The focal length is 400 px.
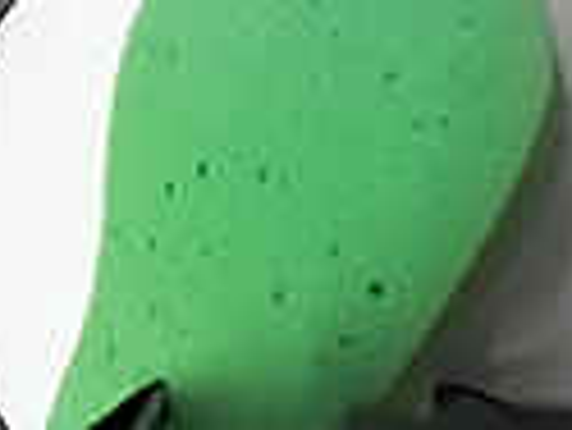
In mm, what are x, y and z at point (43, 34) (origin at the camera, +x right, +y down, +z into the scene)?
(-177, -133, 272)

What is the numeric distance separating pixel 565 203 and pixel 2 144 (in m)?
0.401

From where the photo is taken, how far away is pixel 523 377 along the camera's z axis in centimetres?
11.5

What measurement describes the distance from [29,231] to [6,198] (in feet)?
0.152

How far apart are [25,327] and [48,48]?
22.3cm

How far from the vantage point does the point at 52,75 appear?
0.272m

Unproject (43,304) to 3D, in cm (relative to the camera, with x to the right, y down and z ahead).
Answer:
(-19.7, 7.3, 30.3)

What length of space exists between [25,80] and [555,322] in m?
0.359

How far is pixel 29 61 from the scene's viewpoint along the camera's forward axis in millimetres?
288

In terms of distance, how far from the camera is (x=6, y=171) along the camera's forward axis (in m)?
0.336

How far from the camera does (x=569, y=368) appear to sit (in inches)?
4.52

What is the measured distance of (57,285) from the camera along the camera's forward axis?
0.979 feet

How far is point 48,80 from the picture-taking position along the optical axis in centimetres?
27.6

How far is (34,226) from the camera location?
1.042 ft

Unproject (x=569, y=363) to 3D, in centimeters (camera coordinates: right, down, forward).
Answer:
(7.4, 3.9, 11.5)

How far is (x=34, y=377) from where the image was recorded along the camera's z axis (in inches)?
11.47
